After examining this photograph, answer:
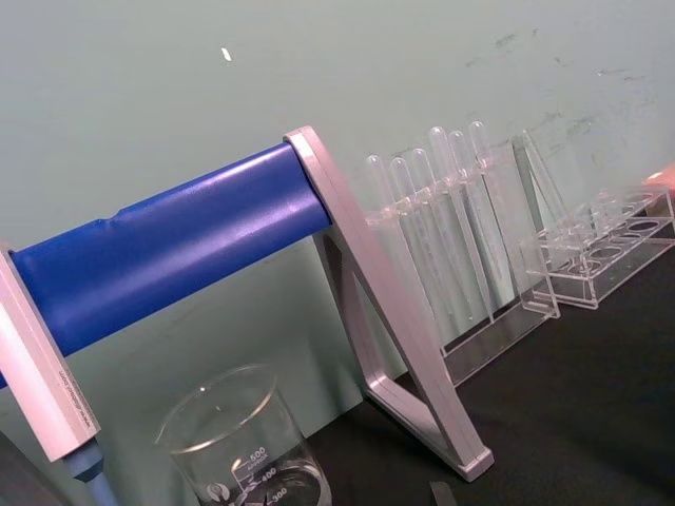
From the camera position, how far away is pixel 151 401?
14.91 inches

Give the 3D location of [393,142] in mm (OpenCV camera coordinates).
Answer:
(60, -115, 459)

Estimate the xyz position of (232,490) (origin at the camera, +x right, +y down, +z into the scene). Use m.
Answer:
(-0.073, 0.168, 0.283)

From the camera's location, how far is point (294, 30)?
0.39m

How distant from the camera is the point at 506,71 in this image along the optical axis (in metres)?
0.51

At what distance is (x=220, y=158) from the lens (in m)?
0.38

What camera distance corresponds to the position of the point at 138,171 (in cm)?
35.5

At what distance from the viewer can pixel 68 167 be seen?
1.075 ft

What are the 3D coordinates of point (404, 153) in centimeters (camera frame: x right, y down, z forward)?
(7.3, -10.4, 46.5)

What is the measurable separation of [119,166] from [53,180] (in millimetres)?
49

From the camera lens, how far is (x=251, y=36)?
1.225 feet

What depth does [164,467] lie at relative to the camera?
0.39 m

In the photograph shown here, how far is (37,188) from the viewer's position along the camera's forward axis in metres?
0.32

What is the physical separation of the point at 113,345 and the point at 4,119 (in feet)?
0.63
